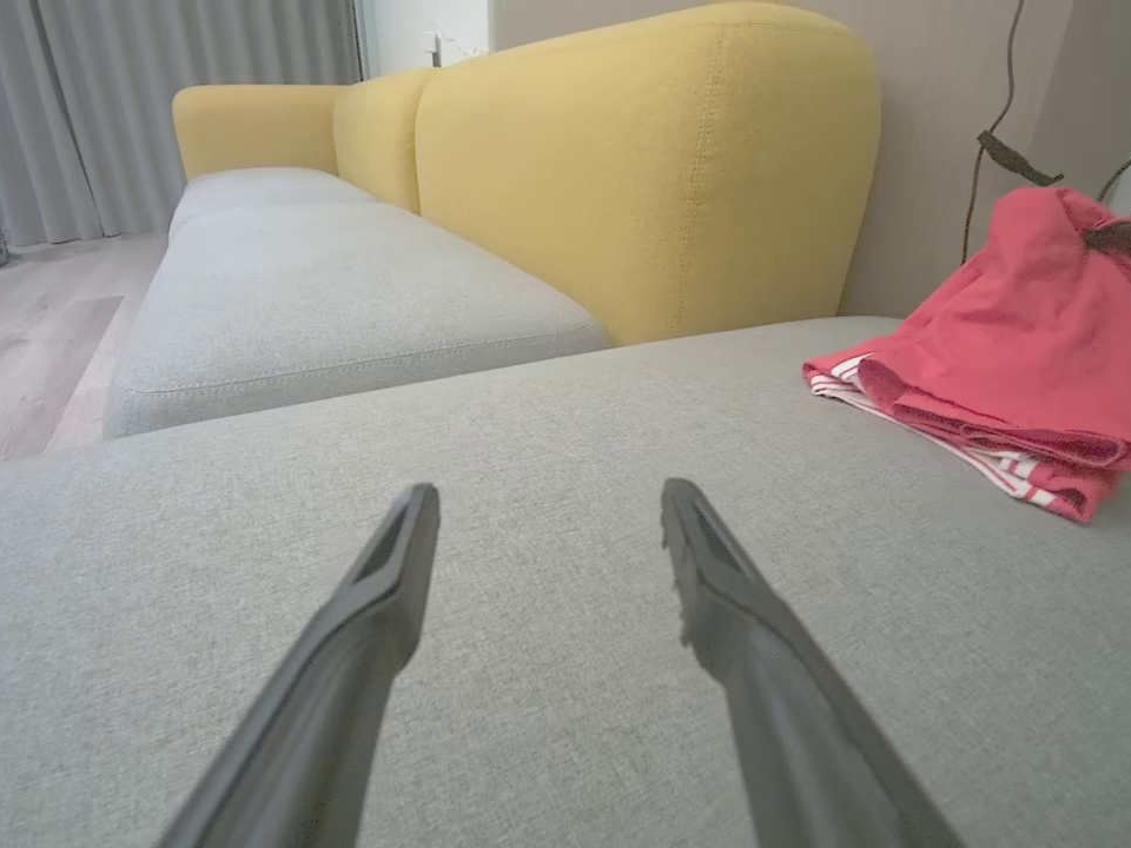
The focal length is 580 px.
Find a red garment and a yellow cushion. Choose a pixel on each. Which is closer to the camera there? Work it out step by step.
Red garment: pixel (1040, 363), depth ≈ 31.5 cm
Yellow cushion: pixel (647, 148), depth ≈ 64.6 cm
Depths: 31.5 < 64.6
Closer to the camera: red garment
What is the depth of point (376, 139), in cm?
170.9
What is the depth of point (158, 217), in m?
3.007
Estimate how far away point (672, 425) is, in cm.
35.7
